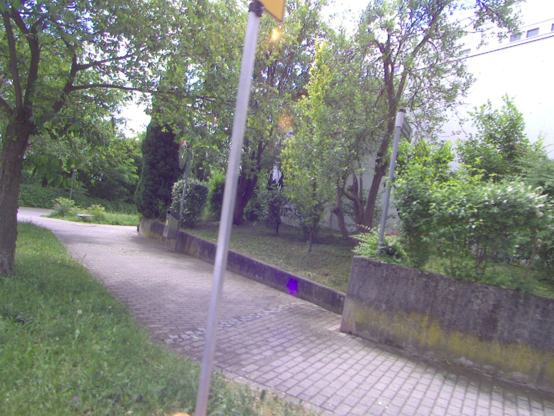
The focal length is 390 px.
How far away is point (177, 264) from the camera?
9363mm

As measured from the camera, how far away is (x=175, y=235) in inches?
464

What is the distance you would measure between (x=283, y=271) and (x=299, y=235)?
505 centimetres

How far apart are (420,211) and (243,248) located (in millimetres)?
5870

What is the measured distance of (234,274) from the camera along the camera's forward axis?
8.81 metres

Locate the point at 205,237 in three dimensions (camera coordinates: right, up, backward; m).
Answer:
(-2.20, -0.85, -11.90)

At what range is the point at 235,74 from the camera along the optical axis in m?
1.67

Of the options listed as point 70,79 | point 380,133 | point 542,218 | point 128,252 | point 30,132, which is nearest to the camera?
point 542,218

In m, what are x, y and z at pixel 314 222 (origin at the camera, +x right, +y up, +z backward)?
(0.95, -0.34, -9.92)

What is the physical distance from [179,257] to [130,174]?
22.2 metres

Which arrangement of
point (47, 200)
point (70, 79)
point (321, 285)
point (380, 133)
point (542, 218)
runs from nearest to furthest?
1. point (542, 218)
2. point (70, 79)
3. point (321, 285)
4. point (380, 133)
5. point (47, 200)

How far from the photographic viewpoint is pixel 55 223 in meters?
16.2

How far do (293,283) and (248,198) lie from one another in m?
7.95

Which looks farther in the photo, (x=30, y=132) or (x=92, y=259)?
(x=92, y=259)

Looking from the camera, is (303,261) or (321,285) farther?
(303,261)

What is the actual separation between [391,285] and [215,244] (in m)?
6.18

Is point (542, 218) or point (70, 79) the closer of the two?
point (542, 218)

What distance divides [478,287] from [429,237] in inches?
32.5

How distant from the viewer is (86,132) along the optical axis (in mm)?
5399

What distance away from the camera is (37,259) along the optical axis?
715cm

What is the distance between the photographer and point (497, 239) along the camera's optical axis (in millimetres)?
4452

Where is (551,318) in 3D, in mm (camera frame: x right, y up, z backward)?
(2917, -1134, -4156)

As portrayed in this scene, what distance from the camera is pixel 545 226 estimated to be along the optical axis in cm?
447
